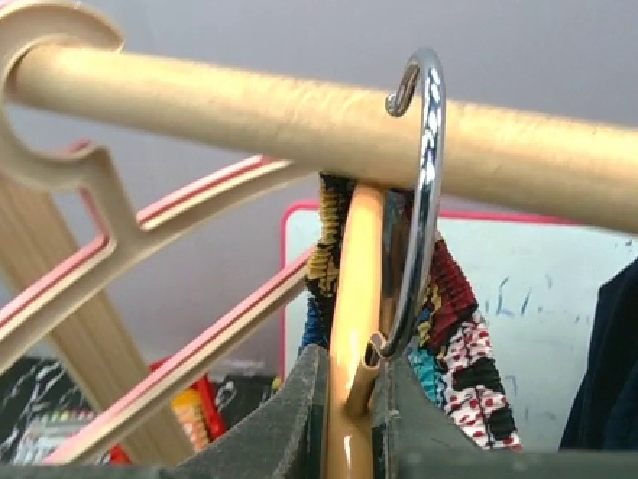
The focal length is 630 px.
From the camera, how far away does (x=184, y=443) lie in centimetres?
55.6

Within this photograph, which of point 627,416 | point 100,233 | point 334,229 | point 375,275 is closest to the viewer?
point 375,275

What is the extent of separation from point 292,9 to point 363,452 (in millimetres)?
551

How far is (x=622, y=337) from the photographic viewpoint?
1.064ft

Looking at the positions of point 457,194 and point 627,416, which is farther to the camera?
point 627,416

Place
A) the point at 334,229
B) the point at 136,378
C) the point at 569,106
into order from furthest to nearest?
the point at 569,106 > the point at 136,378 > the point at 334,229

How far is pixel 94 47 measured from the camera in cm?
28.3

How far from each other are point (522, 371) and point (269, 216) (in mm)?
330

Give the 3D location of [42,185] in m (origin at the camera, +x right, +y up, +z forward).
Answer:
(-0.118, 0.022, 0.288)

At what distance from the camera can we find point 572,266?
58.9 cm

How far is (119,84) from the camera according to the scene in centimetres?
24.0

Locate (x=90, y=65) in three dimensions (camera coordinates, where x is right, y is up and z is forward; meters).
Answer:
(-0.084, 0.064, 0.250)

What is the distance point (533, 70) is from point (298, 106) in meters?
0.409

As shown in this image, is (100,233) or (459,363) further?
(100,233)

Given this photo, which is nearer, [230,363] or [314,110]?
[314,110]

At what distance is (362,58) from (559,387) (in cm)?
37.3

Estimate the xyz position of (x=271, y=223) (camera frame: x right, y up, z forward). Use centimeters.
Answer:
(-5.3, 1.7, 73.9)

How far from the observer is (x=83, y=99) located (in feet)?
0.823

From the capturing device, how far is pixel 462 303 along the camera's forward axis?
0.694ft

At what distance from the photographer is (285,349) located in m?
0.730

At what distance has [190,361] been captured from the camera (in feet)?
1.289

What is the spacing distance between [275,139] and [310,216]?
1.600 feet

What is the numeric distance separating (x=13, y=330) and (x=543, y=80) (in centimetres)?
45.7
